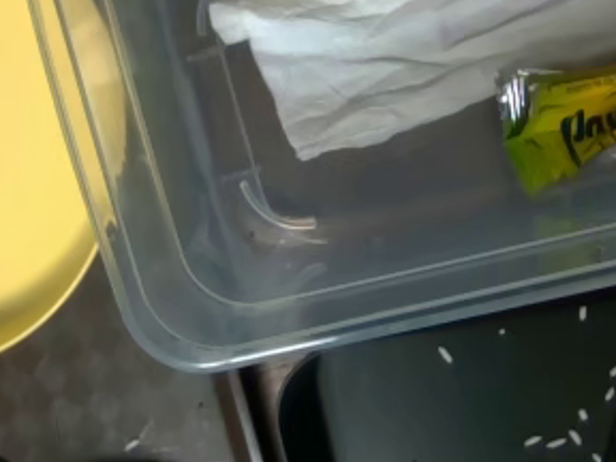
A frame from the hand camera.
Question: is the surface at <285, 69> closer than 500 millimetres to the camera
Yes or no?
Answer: yes

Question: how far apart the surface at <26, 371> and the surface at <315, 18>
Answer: About 178 millimetres apart.

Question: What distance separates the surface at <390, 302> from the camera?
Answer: The camera is 234 millimetres from the surface at <390, 302>.

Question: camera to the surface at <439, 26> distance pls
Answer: About 227 millimetres from the camera.

